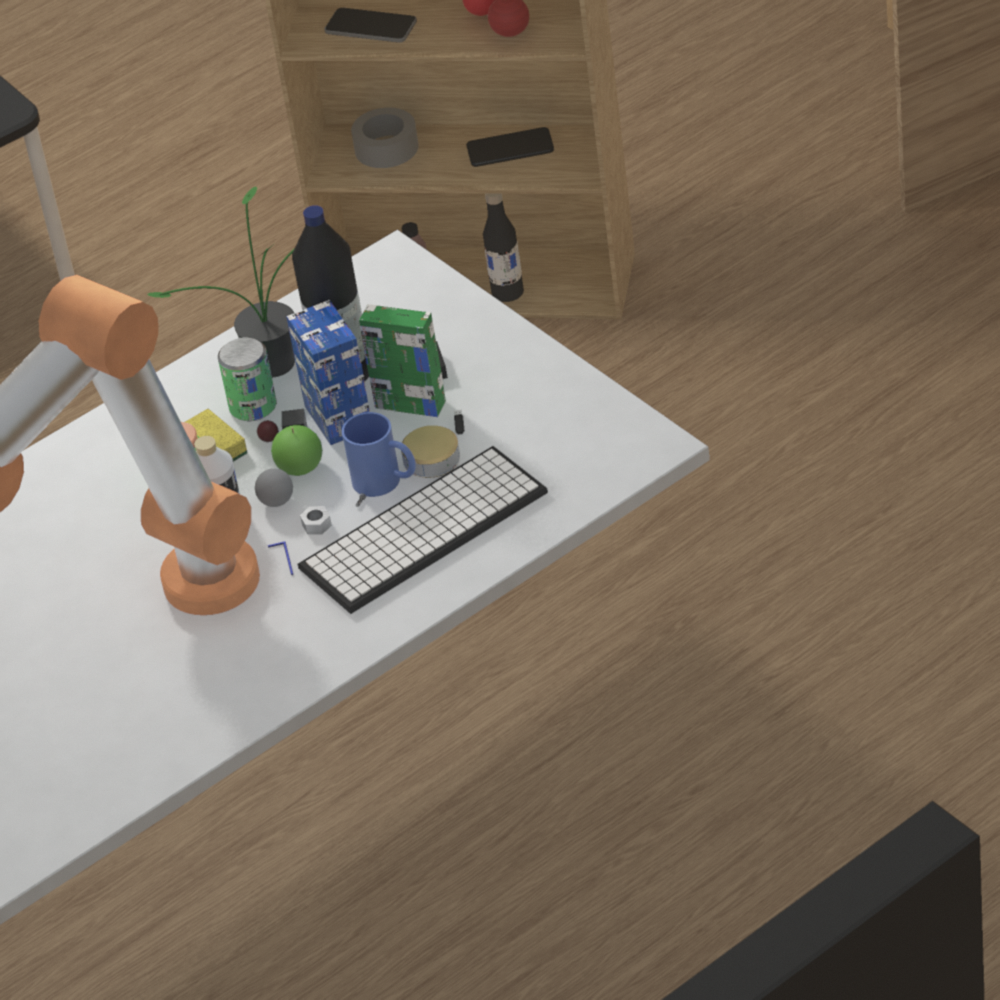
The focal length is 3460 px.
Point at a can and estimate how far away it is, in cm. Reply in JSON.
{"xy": [247, 379], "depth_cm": 516.4}
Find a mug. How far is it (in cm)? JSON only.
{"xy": [373, 454], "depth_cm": 501.3}
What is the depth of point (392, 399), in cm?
518.7
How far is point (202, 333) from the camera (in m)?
6.346
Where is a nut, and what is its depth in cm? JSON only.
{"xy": [315, 515], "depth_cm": 504.0}
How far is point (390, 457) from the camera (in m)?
5.038
